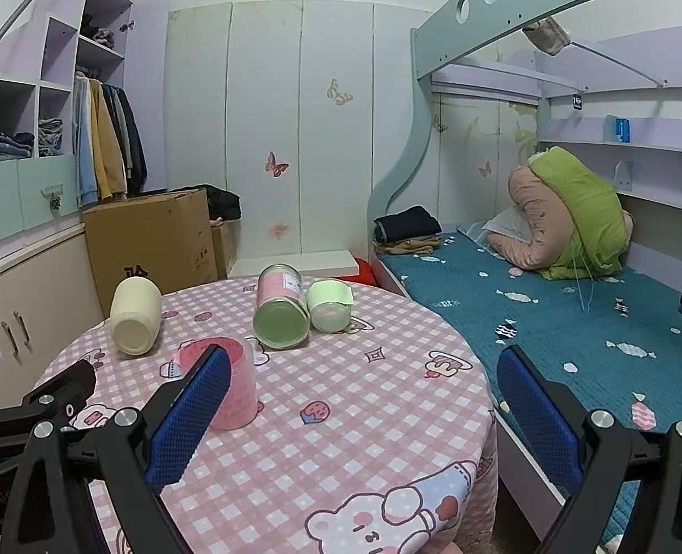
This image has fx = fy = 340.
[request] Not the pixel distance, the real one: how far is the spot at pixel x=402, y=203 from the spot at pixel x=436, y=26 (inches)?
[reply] 38.7
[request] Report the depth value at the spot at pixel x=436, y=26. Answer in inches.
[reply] 47.4
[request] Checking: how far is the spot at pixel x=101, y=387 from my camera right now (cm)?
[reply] 31.0
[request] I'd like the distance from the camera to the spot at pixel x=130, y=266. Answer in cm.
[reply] 106.7
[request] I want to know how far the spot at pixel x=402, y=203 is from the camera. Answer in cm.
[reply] 184.5
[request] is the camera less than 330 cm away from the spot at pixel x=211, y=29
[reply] Yes.
